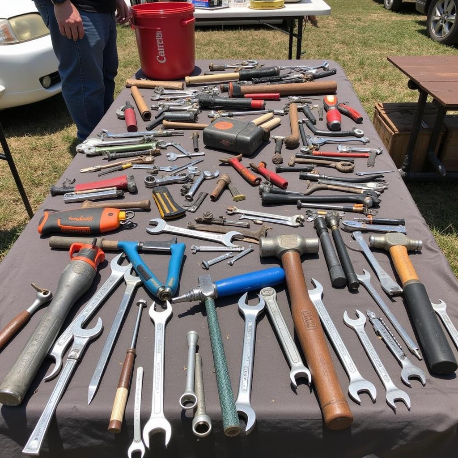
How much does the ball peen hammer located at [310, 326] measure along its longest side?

37.1cm

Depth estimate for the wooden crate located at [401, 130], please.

251.6cm

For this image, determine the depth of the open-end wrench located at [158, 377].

98.1cm

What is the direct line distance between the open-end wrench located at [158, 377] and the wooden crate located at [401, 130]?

192.0cm

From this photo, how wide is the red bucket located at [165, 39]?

30.6cm

